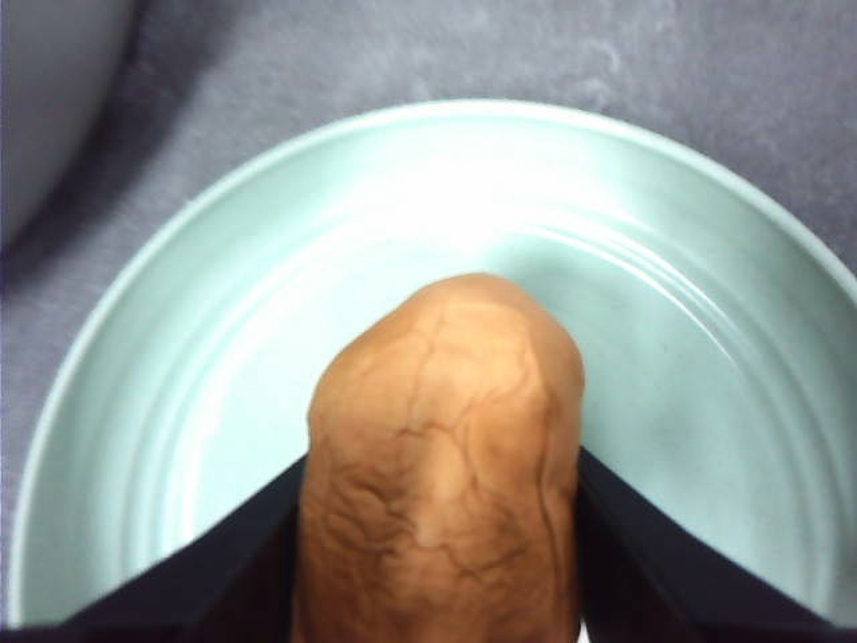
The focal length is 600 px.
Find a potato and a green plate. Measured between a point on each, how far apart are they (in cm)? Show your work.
Potato: at (435, 523), depth: about 8.1 cm
Green plate: at (710, 311), depth: about 14.0 cm
Difference across the image: about 6.9 cm
Depth difference = 14.0 - 8.1 = 5.9 cm
Total distance = sqrt(difference across the image^2 + depth difference^2) = sqrt(6.9^2 + 5.9^2) = 9.1 cm
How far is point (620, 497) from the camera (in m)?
0.100
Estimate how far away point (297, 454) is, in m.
0.158
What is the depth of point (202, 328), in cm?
16.1
